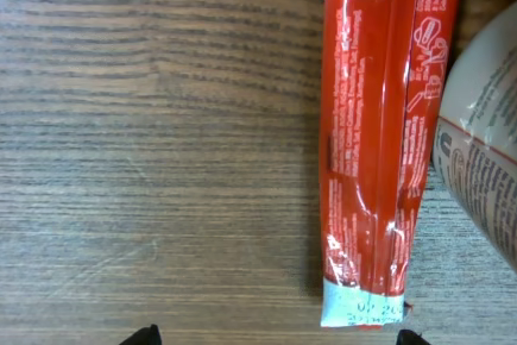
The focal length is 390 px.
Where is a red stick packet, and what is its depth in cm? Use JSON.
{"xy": [388, 35], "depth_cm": 8.9}
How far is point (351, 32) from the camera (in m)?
0.089
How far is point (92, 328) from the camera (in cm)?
15.1
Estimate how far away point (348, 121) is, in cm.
9.8
